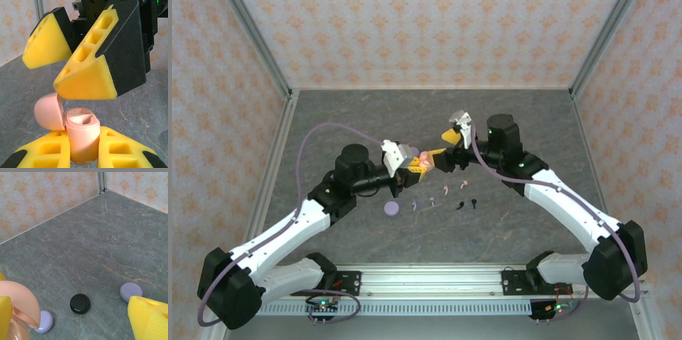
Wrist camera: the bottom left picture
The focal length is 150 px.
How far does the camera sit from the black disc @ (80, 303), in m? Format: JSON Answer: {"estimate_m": 0.352}
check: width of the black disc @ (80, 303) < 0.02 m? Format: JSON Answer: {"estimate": false}
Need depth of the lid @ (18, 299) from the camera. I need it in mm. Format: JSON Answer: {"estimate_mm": 99}
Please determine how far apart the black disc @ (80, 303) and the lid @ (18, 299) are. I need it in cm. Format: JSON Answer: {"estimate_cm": 27.8}
